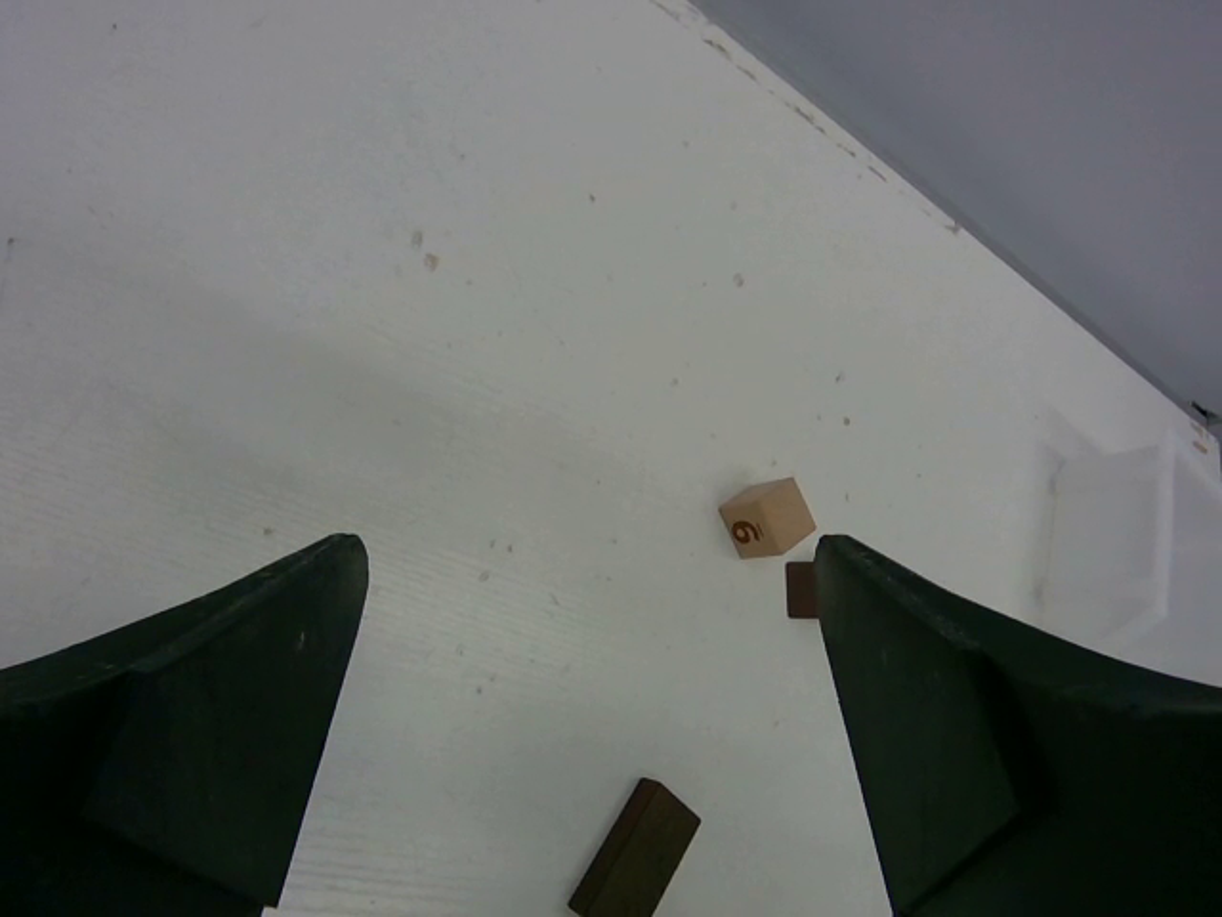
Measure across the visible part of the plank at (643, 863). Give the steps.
True span ~ 3.3 cm
Opposite edges: (605, 841), (671, 879)
Span in the image = sqrt((671 - 605)**2 + (879 - 841)**2) = 76 px
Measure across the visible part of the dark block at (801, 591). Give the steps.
True span ~ 2.9 cm
Opposite edges: (799, 561), (803, 617)
Span in the image = sqrt((803 - 799)**2 + (617 - 561)**2) = 56 px
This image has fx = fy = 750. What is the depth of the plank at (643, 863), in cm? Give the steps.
Depth = focal length * true span / span in the image = 750 * 3.3 / 76 = 32.6 cm
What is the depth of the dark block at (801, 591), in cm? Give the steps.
Depth = focal length * true span / span in the image = 750 * 2.9 / 56 = 38.8 cm
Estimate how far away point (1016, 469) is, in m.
0.543
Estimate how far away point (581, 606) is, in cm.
33.1
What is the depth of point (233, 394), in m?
0.270
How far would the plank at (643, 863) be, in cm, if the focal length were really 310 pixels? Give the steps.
Depth = focal length * true span / span in the image = 310 * 3.3 / 76 = 13.5 cm
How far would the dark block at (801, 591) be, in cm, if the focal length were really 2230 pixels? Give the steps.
Depth = focal length * true span / span in the image = 2230 * 2.9 / 56 = 115.5 cm
